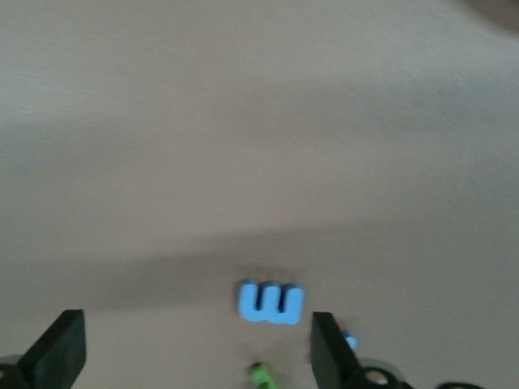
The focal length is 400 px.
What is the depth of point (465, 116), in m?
0.22
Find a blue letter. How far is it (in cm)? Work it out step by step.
Location: (270, 304)
Edges: (237, 299), (303, 305)
Size in pixels = √((303 - 237)² + (305 - 299)²) = 66 px
True size ≈ 3.9 cm
Distance = focal length · true size / size in pixels = 400 · 3.9 / 66 = 23.6 cm
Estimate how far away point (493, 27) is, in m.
0.21
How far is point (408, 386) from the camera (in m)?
0.11
